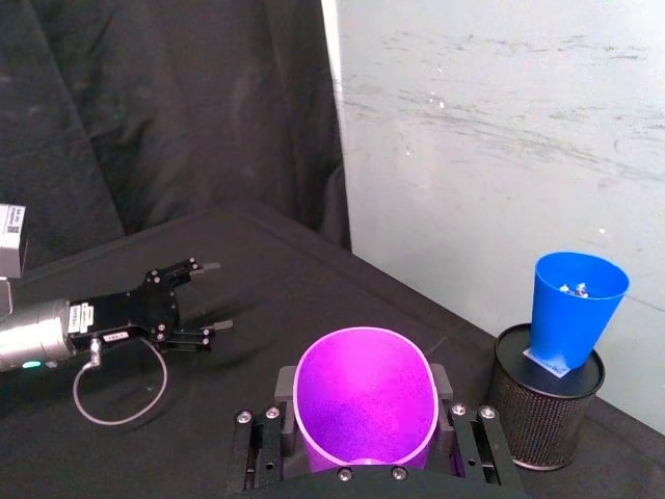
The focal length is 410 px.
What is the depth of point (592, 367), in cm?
32.9
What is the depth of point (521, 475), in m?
0.355
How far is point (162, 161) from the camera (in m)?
0.800
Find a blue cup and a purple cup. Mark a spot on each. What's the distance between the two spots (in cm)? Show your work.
Blue cup: at (568, 319), depth: about 29.9 cm
Purple cup: at (366, 399), depth: about 16.9 cm
Gap in the image plane: about 16.0 cm
Depth gap = 29.9 - 16.9 = 13.0 cm
Distance = sqrt(gap in the image plane^2 + depth gap^2) = sqrt(16.0^2 + 13.0^2) = 20.6 cm
